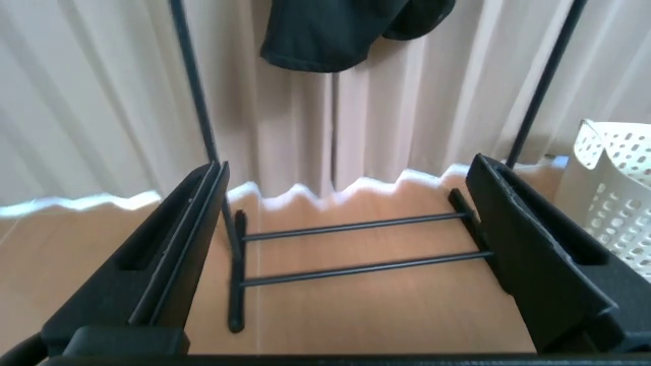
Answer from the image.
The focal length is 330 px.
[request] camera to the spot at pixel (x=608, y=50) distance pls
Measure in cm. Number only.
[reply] 104.0
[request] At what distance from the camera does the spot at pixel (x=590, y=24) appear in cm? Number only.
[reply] 98.0
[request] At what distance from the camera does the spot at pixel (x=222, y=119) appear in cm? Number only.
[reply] 102.1
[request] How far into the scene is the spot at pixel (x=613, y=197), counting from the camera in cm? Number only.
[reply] 80.9
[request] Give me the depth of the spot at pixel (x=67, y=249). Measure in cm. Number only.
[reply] 110.4
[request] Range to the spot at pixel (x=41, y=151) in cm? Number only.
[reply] 108.9
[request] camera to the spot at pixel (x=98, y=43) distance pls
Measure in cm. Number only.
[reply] 88.6
